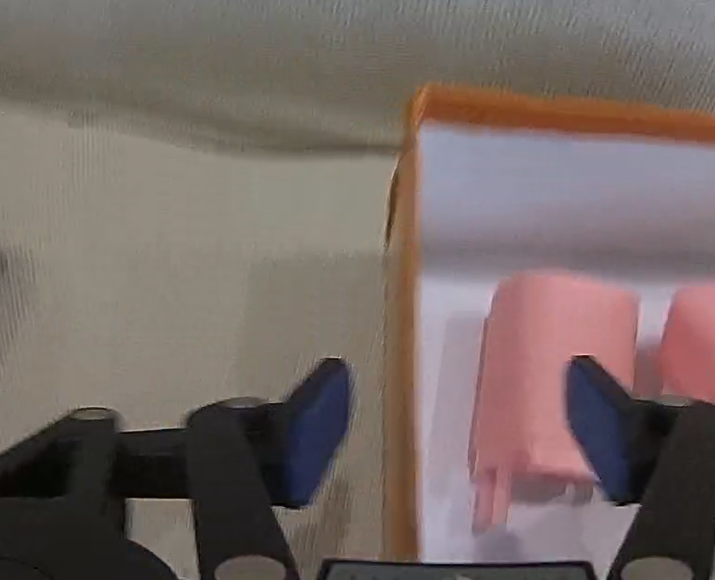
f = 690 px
More than 120mm between the camera and the surface at x=671, y=85? Yes or no?

yes

Compute the norm of the vector from the surface at x=642, y=121 to the surface at x=63, y=321.

From the surface at x=642, y=121 to the surface at x=63, y=321 it is 261mm.

Depth reading at the surface at x=41, y=483?

Relative to the camera, the surface at x=41, y=483 sits at a depth of 88mm.

the surface at x=63, y=321 or the surface at x=47, y=545 nearer to camera

In this photo, of the surface at x=63, y=321 and the surface at x=47, y=545, the one closer to the camera is the surface at x=47, y=545.

